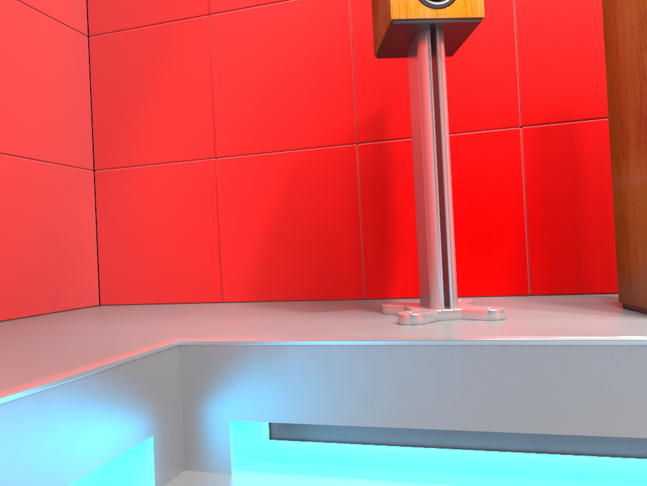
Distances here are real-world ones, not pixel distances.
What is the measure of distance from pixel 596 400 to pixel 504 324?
9.7 inches

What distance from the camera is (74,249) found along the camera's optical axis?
6.44 feet

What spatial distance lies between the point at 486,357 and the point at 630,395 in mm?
220

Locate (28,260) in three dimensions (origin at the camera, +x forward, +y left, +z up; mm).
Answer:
(1761, 928, -55)

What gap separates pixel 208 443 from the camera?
1.07m

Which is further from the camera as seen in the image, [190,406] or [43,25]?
[43,25]

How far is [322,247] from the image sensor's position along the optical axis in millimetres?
1833

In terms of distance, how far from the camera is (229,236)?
6.32ft

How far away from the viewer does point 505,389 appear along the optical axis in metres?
0.92

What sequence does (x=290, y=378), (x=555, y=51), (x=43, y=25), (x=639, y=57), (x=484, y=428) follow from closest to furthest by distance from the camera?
1. (x=484, y=428)
2. (x=290, y=378)
3. (x=639, y=57)
4. (x=555, y=51)
5. (x=43, y=25)

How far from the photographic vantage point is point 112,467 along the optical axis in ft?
3.33

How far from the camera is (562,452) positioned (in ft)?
3.55

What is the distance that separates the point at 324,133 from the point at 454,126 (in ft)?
1.36

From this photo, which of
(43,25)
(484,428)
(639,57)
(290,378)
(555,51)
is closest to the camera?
(484,428)

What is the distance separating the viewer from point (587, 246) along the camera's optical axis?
161cm

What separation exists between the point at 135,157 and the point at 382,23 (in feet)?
3.70

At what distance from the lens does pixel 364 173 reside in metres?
1.79

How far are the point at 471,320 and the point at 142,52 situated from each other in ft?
5.03

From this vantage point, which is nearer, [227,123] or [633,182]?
[633,182]

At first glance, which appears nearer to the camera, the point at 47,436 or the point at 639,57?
the point at 47,436

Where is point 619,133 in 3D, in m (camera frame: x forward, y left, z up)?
(1.23, -0.65, 0.24)

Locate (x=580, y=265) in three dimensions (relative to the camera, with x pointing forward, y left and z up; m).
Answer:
(1.62, -0.74, -0.06)

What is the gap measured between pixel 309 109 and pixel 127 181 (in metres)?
0.73
